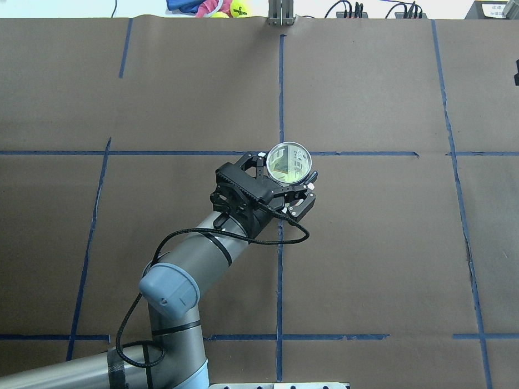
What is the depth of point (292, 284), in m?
0.790
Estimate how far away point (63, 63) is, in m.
0.982
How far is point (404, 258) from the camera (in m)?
0.816
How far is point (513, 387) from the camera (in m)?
0.731
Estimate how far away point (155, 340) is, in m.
0.587
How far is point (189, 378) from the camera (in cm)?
57.2
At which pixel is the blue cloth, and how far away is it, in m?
(189, 7), 1.173 m
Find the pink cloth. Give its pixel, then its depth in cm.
(208, 6), 116.1 cm
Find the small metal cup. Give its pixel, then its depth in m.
(514, 9), 1.076 m
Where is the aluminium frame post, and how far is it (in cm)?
(280, 12), 99.2 cm
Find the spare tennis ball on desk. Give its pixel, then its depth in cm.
(238, 8), 112.0 cm
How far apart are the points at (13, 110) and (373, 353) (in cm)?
98.8
